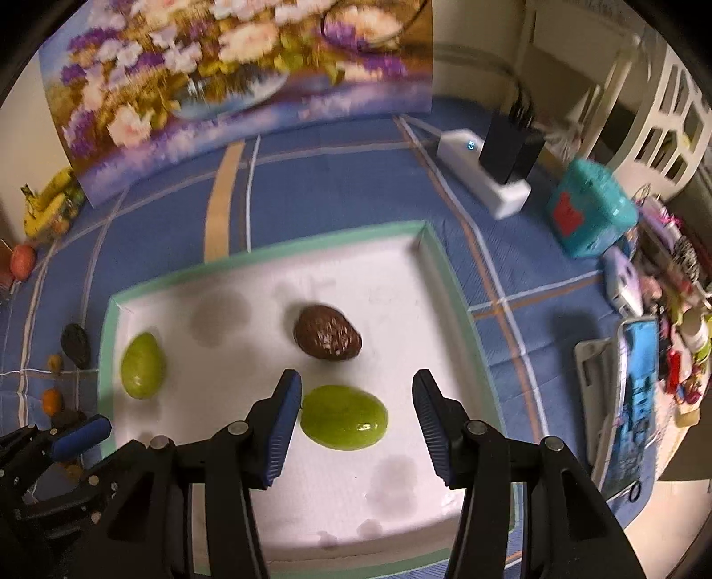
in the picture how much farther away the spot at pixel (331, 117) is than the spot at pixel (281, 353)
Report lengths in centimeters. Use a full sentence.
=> The depth of the spot at pixel (331, 117) minus the depth of the spot at pixel (281, 353) comes out to 12.4 cm.
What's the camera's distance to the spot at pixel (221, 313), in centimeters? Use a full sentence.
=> The range from the camera to the spot at pixel (221, 313) is 20.4 cm.
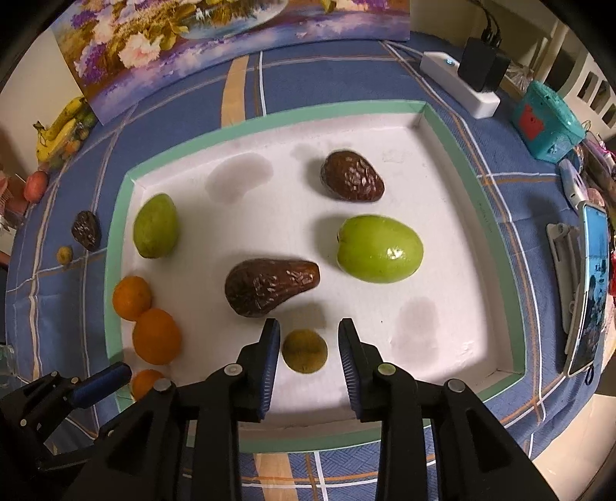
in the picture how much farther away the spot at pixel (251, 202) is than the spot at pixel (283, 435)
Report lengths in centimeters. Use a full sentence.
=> The depth of the spot at pixel (251, 202) minus the depth of the spot at pixel (283, 435) comes out to 5.2 cm.
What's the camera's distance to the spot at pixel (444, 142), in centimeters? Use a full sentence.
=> The range from the camera to the spot at pixel (444, 142) is 15.4 cm.
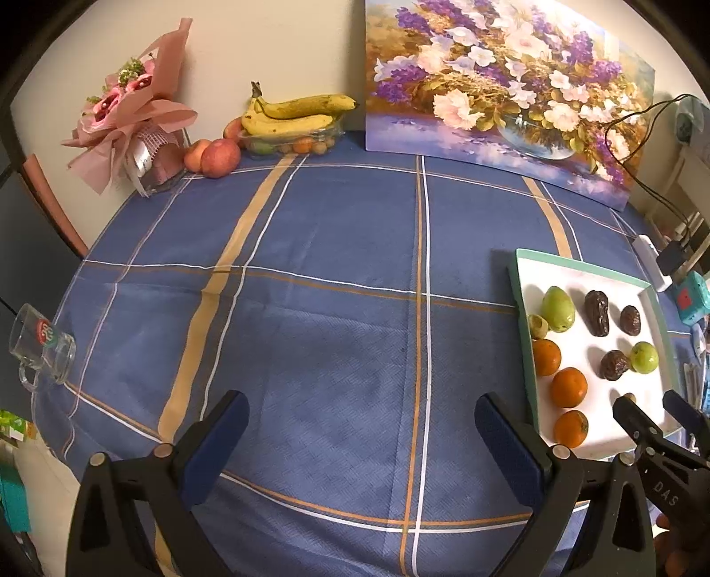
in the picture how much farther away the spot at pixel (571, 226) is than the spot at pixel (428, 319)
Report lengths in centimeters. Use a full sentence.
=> The depth of the spot at pixel (571, 226) minus the depth of the spot at pixel (428, 319) comes out to 6.6 cm.
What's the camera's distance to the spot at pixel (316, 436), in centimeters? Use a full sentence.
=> The range from the camera to the spot at pixel (316, 436) is 20.5 cm.
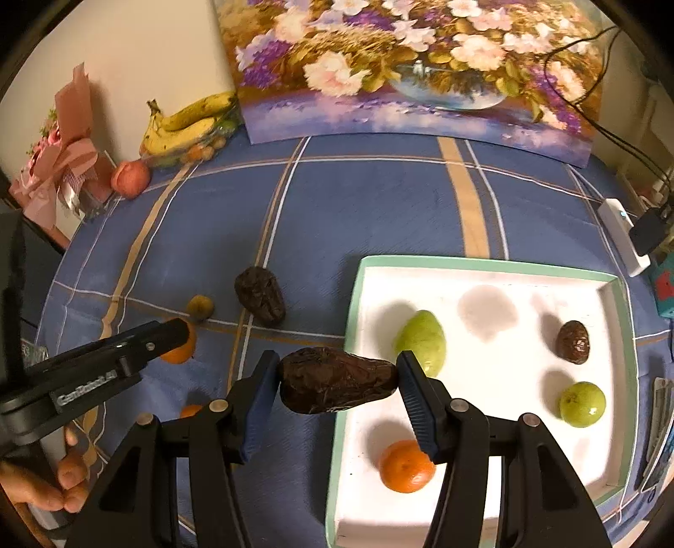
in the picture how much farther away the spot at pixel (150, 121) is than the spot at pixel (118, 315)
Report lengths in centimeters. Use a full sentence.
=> The depth of the spot at pixel (150, 121) minus the depth of the spot at pixel (118, 315) comes out to 7.7 cm.
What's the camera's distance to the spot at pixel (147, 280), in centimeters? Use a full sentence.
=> The range from the camera to the spot at pixel (147, 280) is 27.0 cm.
